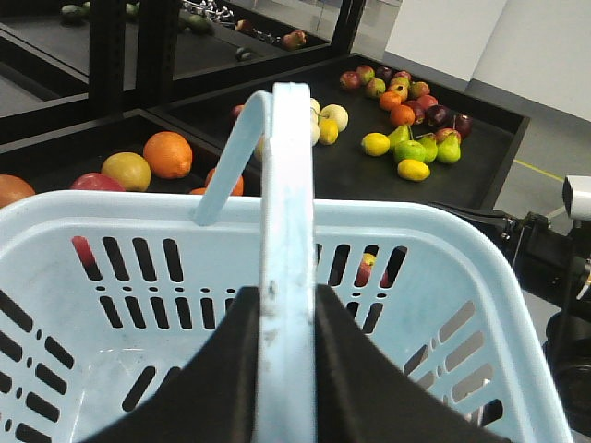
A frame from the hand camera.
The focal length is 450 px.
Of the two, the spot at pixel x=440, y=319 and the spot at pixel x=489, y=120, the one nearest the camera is the spot at pixel x=440, y=319.
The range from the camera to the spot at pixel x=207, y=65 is 1505 mm.
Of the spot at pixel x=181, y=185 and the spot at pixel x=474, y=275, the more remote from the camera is the spot at pixel x=181, y=185.
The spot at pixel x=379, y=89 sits 1464 mm from the camera.
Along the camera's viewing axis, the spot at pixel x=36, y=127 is 887 mm out.
